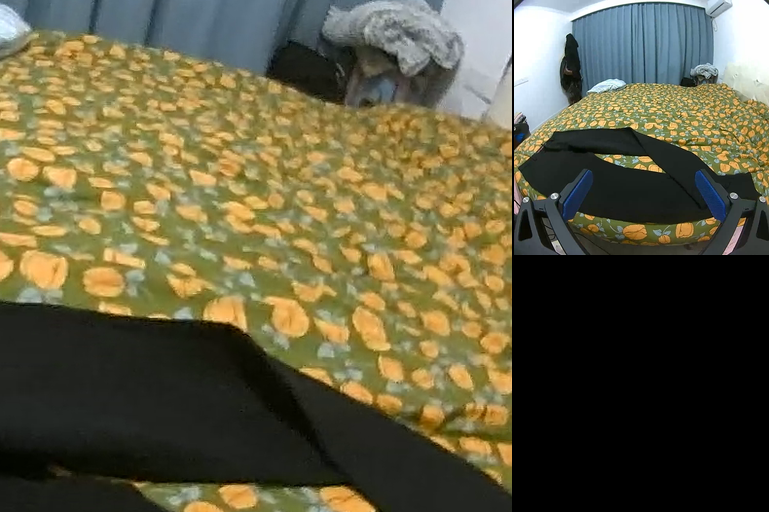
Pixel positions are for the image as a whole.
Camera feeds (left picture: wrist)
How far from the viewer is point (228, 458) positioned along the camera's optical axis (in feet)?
1.441

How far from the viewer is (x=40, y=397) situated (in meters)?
0.413

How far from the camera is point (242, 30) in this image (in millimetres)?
2343

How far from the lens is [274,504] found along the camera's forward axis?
42.5cm

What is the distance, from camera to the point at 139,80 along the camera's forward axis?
1.429m

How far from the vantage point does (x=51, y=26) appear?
2.259 meters

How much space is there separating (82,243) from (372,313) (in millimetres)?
381

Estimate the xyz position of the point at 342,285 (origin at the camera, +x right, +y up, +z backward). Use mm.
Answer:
(120, -38, -826)

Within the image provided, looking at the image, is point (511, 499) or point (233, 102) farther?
point (233, 102)

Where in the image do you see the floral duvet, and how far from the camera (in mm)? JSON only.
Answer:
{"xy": [194, 218], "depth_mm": 832}

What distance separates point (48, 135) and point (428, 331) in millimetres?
643

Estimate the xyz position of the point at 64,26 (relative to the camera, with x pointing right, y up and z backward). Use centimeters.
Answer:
(-72.5, 97.0, -227.4)

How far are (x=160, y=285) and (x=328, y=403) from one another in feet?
0.675

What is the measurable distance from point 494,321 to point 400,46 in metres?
1.685

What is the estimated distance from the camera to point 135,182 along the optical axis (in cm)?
85.7

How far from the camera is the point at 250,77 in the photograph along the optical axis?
1.699m

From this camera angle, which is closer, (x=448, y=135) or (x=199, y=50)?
(x=448, y=135)

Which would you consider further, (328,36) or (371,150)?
(328,36)
